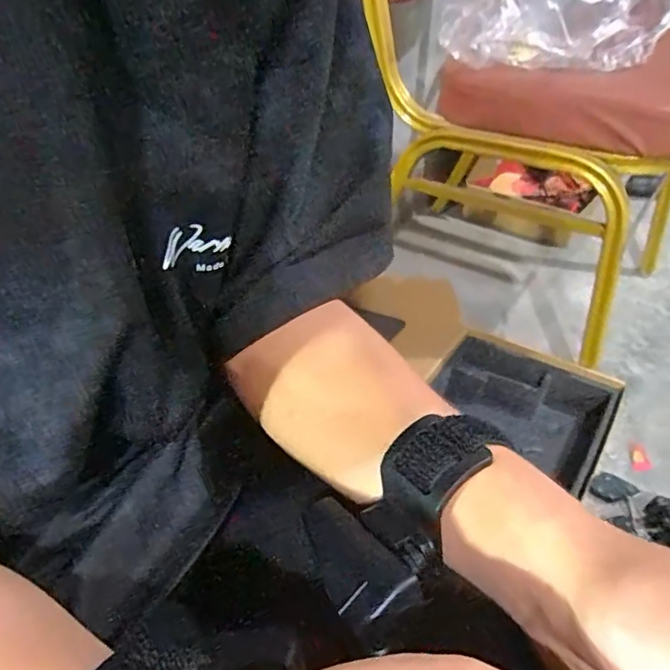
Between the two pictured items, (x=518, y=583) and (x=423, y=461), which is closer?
(x=518, y=583)

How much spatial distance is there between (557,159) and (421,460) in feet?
2.180

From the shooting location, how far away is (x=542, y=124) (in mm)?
776

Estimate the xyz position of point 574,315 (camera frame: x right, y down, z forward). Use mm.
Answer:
(483, -34, 1138)

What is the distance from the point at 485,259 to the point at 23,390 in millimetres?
1181

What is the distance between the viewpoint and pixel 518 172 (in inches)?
60.17

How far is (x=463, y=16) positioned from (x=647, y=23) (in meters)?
0.224

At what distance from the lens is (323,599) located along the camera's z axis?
0.659 ft

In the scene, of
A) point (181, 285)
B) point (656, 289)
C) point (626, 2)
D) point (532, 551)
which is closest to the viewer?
point (532, 551)

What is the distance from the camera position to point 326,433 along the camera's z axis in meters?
0.256

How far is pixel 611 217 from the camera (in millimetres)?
732

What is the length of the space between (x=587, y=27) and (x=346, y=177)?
52.6 centimetres

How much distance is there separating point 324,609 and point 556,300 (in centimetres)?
109.4

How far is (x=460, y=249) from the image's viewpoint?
129.8 centimetres

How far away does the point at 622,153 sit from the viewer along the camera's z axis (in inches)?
27.67

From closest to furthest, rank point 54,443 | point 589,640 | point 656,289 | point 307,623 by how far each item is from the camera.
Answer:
point 589,640, point 307,623, point 54,443, point 656,289

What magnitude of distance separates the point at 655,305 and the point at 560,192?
506mm

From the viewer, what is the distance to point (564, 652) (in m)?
0.166

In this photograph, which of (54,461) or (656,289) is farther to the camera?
(656,289)

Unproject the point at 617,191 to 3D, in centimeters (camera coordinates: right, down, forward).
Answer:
(35.1, -17.5, 71.5)

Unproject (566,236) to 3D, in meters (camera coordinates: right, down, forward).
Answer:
(0.528, -0.220, 1.305)

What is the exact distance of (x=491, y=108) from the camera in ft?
2.651

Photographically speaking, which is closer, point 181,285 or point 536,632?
point 536,632
